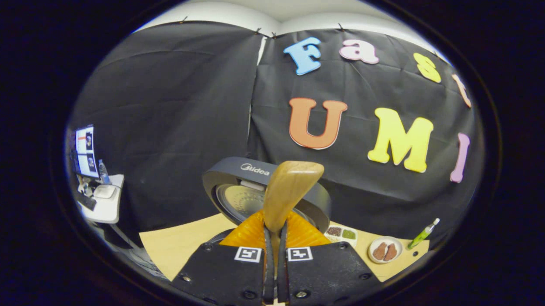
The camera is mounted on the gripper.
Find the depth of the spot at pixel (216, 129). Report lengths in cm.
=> 78.3 centimetres
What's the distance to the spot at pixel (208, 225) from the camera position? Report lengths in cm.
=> 46.1 centimetres
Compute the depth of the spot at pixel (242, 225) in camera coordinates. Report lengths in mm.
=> 102 millimetres
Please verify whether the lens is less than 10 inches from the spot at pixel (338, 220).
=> no
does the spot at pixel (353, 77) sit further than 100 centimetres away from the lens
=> no
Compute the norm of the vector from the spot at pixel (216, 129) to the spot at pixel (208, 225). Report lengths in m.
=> 0.601 metres
